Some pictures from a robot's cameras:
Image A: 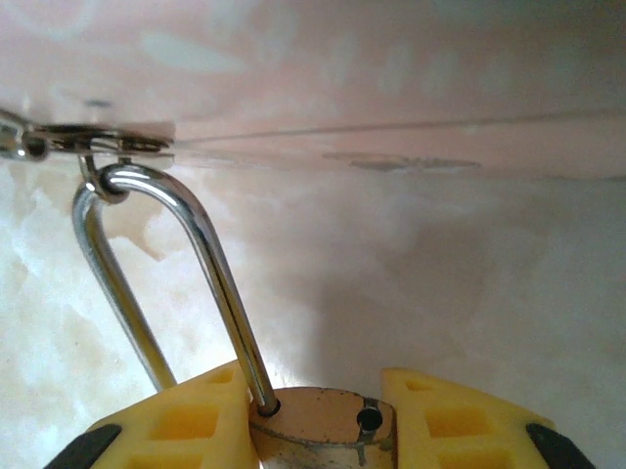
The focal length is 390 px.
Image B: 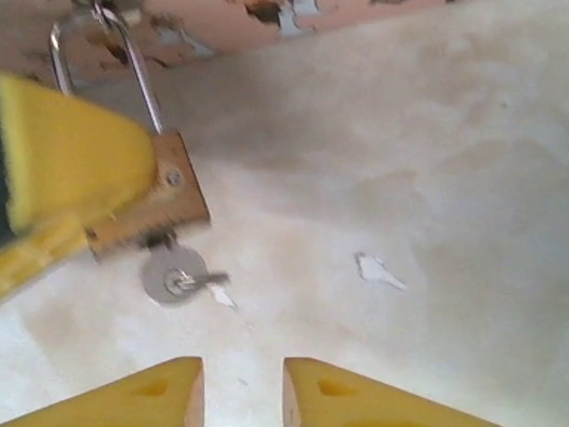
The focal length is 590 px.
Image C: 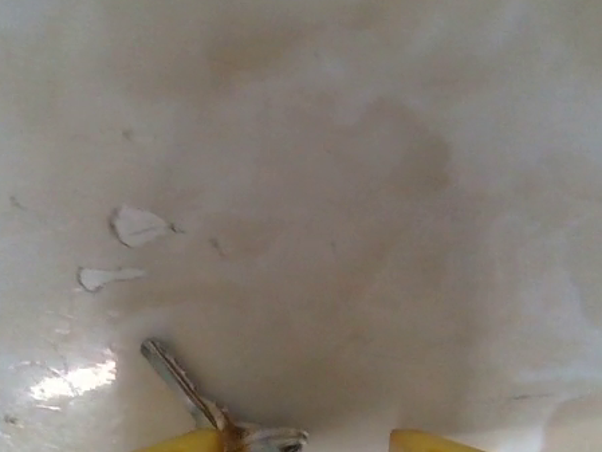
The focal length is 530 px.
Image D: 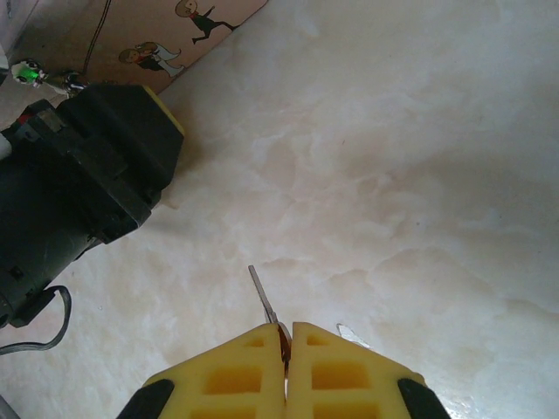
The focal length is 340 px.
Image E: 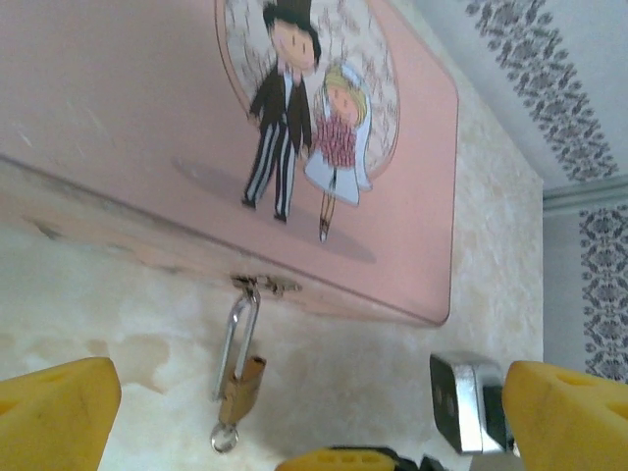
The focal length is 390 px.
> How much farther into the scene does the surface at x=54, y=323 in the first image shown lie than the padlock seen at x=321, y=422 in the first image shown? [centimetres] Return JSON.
{"value_cm": 7.1}
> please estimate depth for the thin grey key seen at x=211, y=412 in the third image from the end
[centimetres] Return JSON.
{"value_cm": 9.3}
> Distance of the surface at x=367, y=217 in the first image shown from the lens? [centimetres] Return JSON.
{"value_cm": 10.1}
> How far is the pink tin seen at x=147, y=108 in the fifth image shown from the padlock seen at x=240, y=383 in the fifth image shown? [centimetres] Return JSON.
{"value_cm": 13.8}
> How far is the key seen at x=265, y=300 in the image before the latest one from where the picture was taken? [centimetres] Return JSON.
{"value_cm": 18.1}
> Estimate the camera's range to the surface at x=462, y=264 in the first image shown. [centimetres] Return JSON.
{"value_cm": 9.3}
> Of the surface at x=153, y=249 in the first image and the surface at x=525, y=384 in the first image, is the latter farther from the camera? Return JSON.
{"value": false}
